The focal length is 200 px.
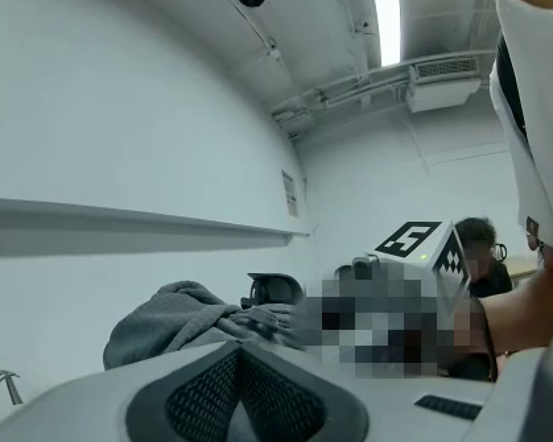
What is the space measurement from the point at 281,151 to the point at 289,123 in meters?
0.54

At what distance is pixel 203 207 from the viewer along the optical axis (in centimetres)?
101.8

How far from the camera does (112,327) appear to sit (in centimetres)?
55.6

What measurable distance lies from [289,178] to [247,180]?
1060 millimetres

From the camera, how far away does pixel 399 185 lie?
2.51m

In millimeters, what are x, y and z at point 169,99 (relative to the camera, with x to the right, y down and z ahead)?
(-564, -703, 940)

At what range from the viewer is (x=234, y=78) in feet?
5.79

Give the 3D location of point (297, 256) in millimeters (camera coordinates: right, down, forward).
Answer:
(259, 424, 2391)

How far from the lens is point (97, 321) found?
1.675ft

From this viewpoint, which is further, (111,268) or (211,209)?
(211,209)

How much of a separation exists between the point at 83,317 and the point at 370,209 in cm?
294.1

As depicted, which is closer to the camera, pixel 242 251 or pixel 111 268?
pixel 111 268

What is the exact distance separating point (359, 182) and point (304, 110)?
3.880 ft

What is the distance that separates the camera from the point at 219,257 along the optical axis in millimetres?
1267

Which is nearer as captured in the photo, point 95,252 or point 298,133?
point 95,252

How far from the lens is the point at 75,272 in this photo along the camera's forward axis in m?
0.49

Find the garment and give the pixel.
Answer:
(178, 319)

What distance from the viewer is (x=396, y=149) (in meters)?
2.55
